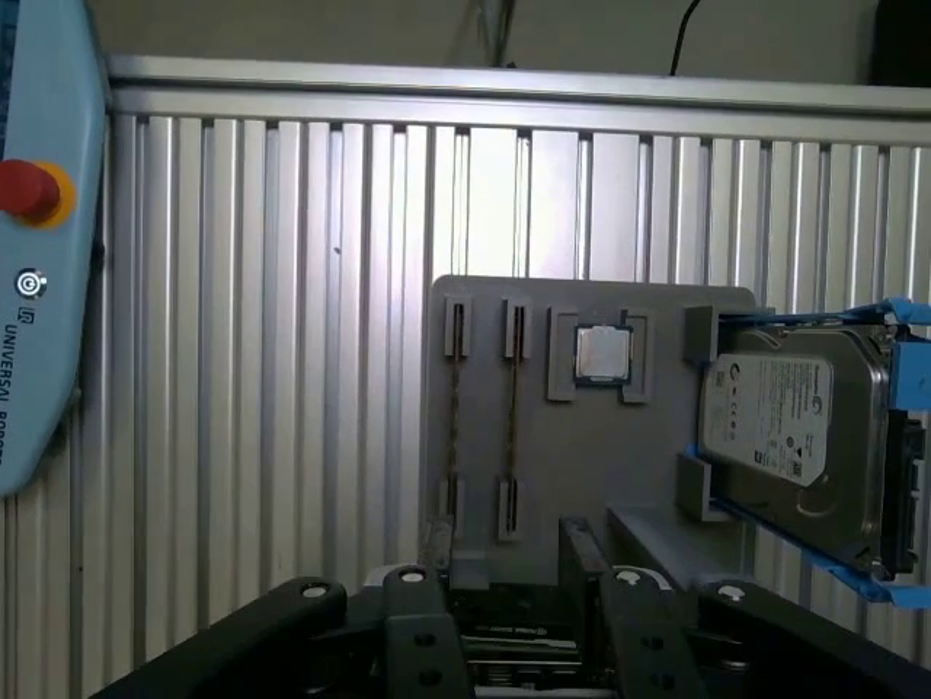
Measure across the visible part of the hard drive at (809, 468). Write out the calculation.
Real span ≈ 10.0 cm
Edges: (806, 546), (815, 325)
Span in pixels = √((815 - 806)² + (546 - 325)²) = 221 px
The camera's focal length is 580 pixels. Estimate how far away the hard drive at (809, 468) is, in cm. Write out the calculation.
Depth = focal length · real span / span in pixels = 580 · 10.0 / 221 = 26.2 cm
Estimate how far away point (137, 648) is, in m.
0.366
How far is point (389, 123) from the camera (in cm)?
36.1
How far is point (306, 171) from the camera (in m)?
0.360
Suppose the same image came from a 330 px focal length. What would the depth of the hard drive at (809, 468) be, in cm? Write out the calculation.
Depth = focal length · real span / span in pixels = 330 · 10.0 / 221 = 14.9 cm
